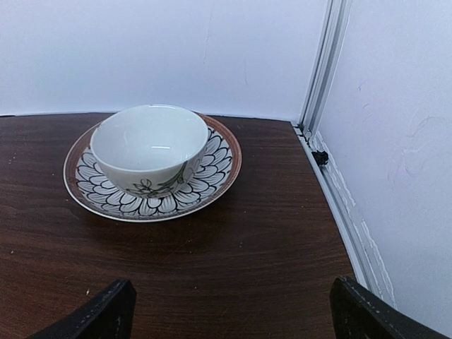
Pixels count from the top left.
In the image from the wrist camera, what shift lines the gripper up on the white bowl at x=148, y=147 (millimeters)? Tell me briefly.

I'd say 94 mm left and 3 mm up.

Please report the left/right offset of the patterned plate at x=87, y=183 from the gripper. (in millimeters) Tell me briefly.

For the patterned plate at x=87, y=183: 157 mm left.

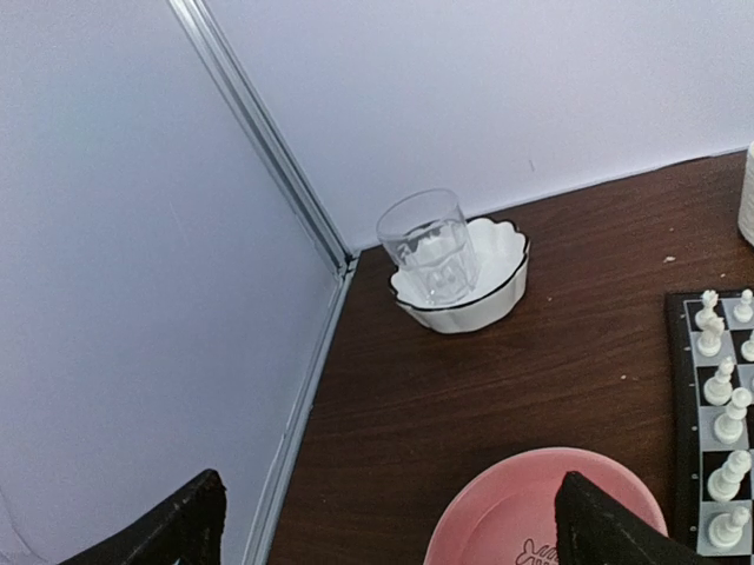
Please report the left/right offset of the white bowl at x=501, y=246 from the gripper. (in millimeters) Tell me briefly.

For the white bowl at x=501, y=246: 113 mm right.

